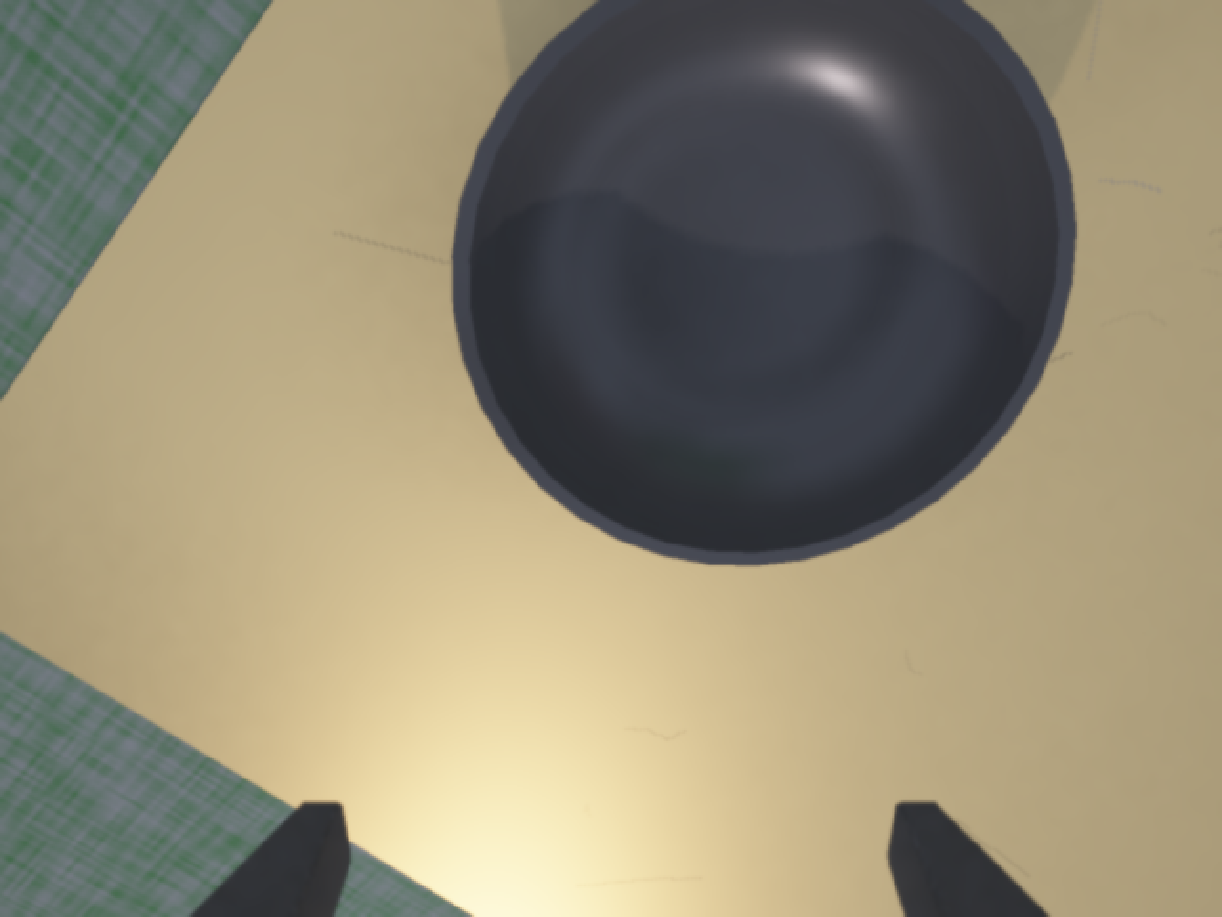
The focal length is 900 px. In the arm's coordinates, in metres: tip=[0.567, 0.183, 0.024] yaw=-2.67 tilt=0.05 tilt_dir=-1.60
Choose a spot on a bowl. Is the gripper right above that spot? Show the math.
Bowl: pixel (762, 268)
Where the gripper would land: (607, 491)
Offset right in the picture ≈ 0.030 m
Offset up in the picture ≈ 0.050 m
Picture right, in the arm's axes = (cos(yaw), sin(yaw)) = (cos(-2.67), sin(-2.67)) = (-0.891, -0.454)
Picture up, in the arm's axes = (-sin(yaw), cos(yaw)) = (0.454, -0.891)
Move = offset right · picture right + offset up · picture up = 0.030 · (-0.891, -0.454) + 0.050 · (0.454, -0.891) = (-0.004, -0.058) m
Target = tip + move = (0.567, 0.183) + (-0.004, -0.058) = (0.563, 0.125) m
Distance to move = √((-0.004)² + (-0.058)²) = 0.058 m
Lined up (within 0.02 m)? 0.058 ≥ 0.02, so no
